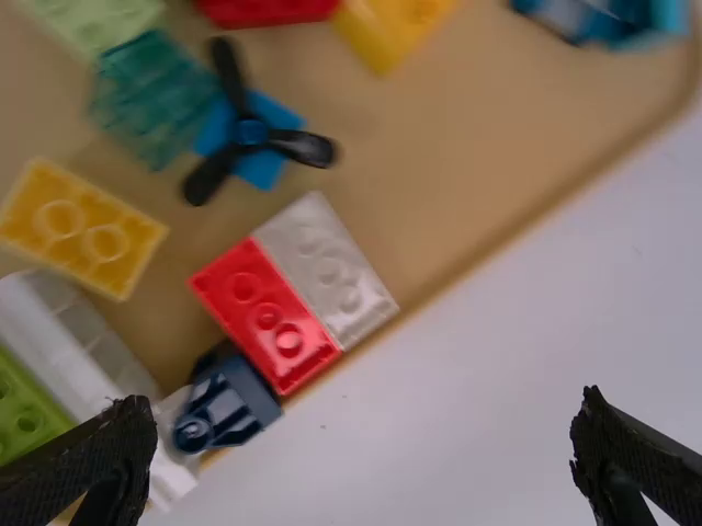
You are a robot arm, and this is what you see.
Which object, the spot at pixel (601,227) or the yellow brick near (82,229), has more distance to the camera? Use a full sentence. Out of the spot at pixel (601,227) and the yellow brick near (82,229), the one further from the camera is the spot at pixel (601,227).
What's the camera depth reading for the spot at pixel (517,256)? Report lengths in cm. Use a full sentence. The spot at pixel (517,256) lies at roughly 22.5 cm from the camera.
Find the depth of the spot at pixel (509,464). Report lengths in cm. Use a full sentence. From where the picture was taken, the spot at pixel (509,464) is about 24.1 cm away.
